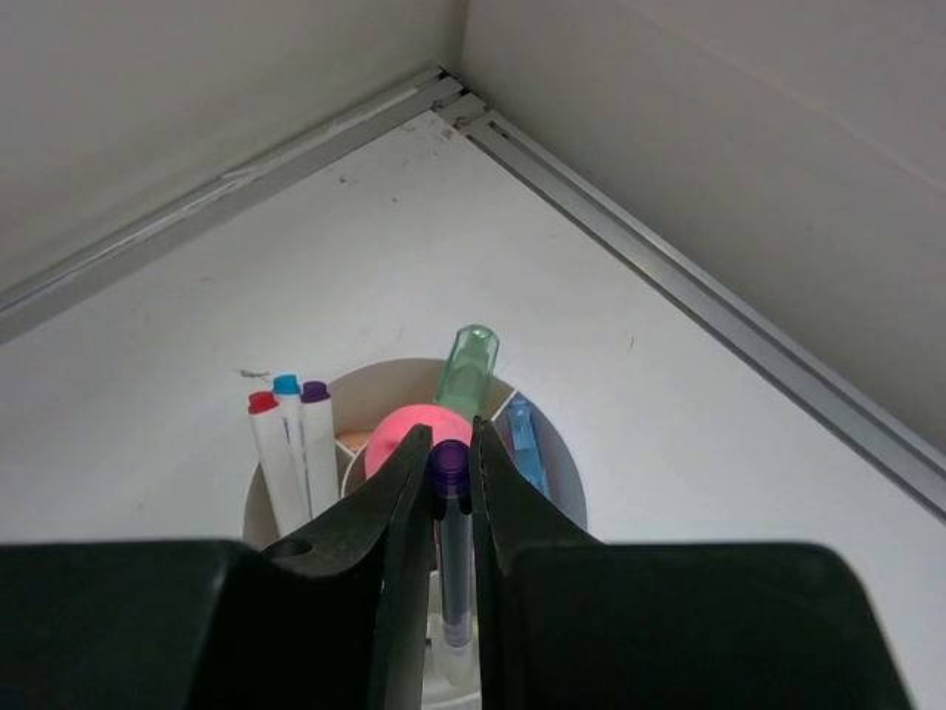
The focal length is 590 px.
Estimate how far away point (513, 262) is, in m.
0.437
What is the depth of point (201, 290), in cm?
39.5
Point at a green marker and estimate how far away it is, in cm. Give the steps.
Position in the image: (464, 380)
Edges: (447, 363), (490, 378)
Apparent span = sqrt((490 - 447)**2 + (378 - 363)**2) = 46 px
True span ~ 2.1 cm
Depth = focal length * true span / apparent span = 590 * 2.1 / 46 = 26.9 cm
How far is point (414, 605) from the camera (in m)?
0.098
